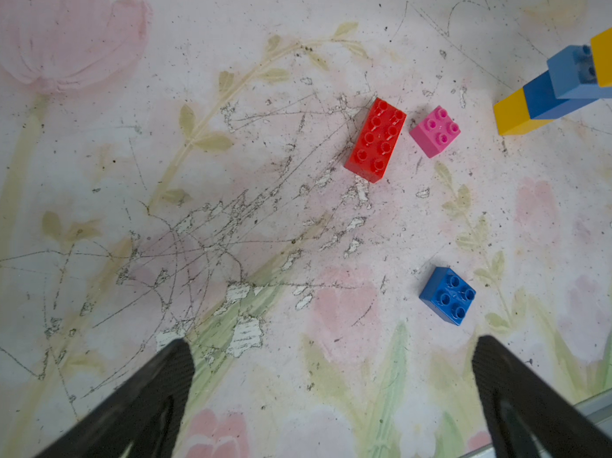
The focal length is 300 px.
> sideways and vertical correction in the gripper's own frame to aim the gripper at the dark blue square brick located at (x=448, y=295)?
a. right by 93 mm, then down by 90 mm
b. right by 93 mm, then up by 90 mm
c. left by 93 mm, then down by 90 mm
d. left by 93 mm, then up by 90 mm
a
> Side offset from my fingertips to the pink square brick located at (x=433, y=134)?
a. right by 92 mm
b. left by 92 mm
a
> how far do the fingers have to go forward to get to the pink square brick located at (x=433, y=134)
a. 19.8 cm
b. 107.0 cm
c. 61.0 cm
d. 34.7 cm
a
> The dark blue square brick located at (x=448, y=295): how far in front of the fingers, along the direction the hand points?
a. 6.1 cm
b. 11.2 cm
b
